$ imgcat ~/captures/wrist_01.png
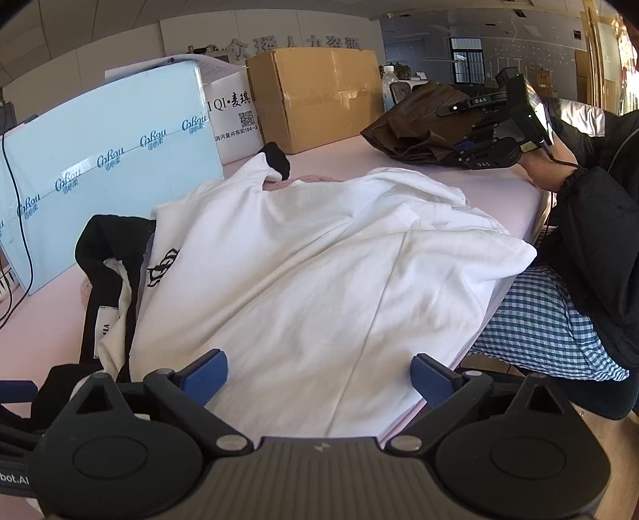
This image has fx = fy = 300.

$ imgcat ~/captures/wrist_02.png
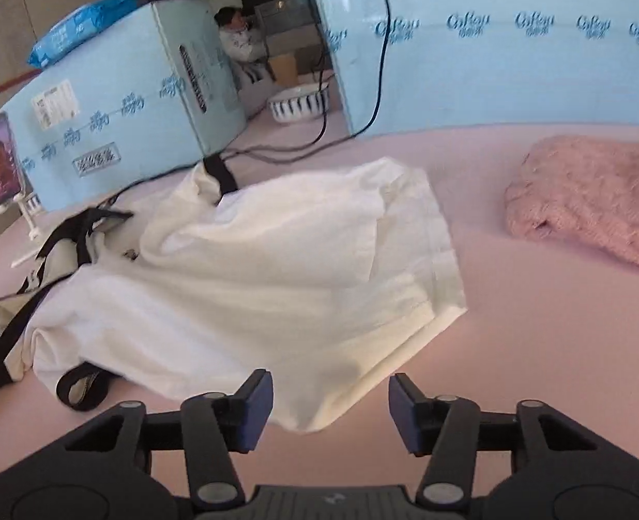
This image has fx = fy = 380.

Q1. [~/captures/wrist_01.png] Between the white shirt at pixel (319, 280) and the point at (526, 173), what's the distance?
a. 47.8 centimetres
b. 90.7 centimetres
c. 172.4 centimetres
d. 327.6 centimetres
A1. a

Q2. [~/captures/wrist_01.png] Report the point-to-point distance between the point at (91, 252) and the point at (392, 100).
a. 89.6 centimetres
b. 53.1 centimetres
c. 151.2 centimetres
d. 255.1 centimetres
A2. a

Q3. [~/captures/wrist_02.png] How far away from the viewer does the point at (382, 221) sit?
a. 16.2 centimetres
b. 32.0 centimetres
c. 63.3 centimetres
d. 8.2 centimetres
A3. b

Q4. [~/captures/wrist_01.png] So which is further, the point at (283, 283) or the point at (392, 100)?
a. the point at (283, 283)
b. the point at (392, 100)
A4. b

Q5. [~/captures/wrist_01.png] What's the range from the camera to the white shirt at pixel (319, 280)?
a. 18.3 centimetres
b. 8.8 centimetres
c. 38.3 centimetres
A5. a

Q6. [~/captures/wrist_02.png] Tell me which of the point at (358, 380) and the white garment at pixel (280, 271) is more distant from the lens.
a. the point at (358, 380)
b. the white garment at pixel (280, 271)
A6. b

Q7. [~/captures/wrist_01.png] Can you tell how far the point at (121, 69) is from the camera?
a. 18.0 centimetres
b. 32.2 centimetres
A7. b

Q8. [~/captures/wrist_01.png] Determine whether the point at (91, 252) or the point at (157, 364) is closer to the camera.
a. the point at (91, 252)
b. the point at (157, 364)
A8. b

